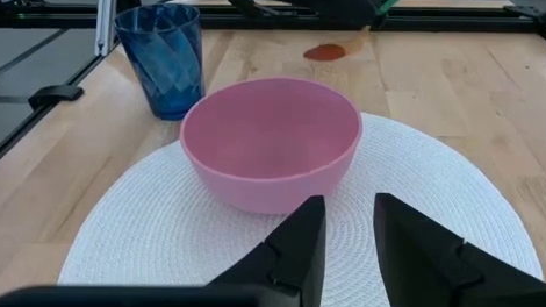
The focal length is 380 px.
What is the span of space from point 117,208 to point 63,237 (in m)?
0.05

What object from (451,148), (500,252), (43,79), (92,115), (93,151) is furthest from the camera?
(43,79)

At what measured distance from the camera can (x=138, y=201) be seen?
0.35 metres

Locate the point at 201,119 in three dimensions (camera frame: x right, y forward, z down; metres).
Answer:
(-0.065, 0.356, -0.032)

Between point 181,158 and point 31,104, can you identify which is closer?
point 181,158

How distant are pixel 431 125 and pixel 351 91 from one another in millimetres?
117

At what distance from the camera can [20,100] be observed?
2219 mm

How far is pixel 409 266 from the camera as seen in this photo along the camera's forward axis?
2.96 inches

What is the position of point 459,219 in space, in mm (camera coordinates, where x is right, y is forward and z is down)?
(160, 310, 57)

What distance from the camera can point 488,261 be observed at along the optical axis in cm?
6.3

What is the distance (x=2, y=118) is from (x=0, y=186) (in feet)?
6.69

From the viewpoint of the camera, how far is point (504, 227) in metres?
0.30

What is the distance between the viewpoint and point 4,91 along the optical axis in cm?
231.5

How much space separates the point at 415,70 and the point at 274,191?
14.02 inches

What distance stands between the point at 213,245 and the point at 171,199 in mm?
69

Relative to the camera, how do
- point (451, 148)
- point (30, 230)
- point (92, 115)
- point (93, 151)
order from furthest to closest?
1. point (92, 115)
2. point (93, 151)
3. point (451, 148)
4. point (30, 230)

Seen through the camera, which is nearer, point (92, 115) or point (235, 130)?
point (235, 130)

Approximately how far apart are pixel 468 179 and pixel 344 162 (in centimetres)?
15.1

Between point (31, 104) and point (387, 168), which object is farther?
point (31, 104)

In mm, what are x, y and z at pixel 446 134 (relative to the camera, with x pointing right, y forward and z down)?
(196, 406, -22)

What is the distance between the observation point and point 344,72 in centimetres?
53.1

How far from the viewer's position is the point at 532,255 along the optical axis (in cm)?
27.6

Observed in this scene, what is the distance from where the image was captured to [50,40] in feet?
9.22
